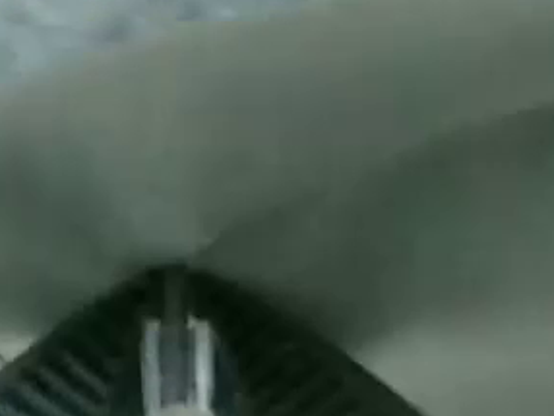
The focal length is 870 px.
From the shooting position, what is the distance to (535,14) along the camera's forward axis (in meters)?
0.103

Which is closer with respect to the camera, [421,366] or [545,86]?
[545,86]

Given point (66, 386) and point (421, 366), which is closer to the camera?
point (66, 386)

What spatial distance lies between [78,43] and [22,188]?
0.067ft

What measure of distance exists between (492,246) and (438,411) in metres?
0.028

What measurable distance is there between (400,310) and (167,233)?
3.5 cm

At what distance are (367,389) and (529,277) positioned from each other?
33 mm

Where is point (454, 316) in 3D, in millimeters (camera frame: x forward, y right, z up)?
(126, 25, -15)

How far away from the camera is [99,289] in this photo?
12.4 centimetres

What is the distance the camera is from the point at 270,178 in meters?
0.115

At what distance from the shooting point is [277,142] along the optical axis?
11.1 centimetres

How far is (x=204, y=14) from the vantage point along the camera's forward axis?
110 millimetres

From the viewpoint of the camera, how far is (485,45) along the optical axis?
0.105m

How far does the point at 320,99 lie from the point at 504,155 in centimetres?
2.6

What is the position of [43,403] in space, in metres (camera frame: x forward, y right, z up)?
(0.102, -0.027, -0.023)

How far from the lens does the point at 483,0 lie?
4.04 inches

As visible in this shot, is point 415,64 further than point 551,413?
No

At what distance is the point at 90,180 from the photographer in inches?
4.44

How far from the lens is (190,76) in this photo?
0.352 feet

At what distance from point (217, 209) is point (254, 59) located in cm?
2.2

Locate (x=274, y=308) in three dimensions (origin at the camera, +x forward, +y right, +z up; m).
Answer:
(0.122, 0.000, -0.014)
